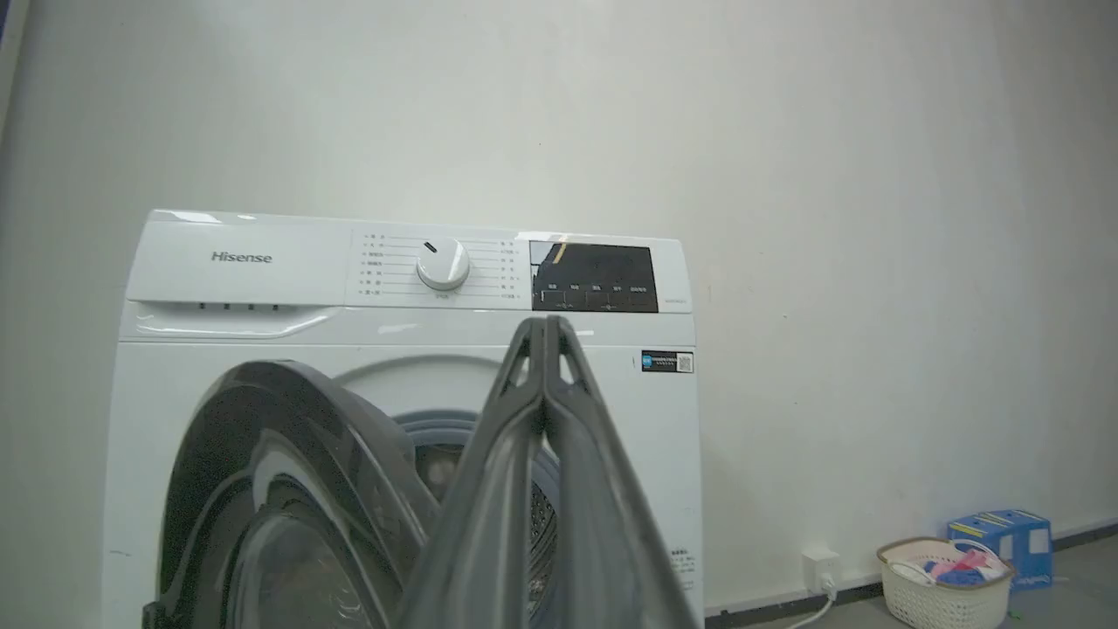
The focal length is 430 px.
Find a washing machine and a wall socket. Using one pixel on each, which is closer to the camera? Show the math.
Washing machine: at (320, 328), depth: about 44.1 cm
Wall socket: at (821, 557), depth: about 108.4 cm
Compare the depths: 44.1 < 108.4
Closer to the camera: washing machine
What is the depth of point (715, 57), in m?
1.18
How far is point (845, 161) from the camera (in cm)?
122.1
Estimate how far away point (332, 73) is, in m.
1.01
